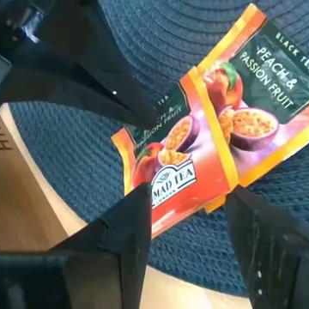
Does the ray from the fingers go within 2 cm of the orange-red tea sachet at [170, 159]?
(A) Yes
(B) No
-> A
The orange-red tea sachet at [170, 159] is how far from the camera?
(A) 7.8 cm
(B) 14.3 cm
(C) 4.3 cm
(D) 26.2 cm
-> B
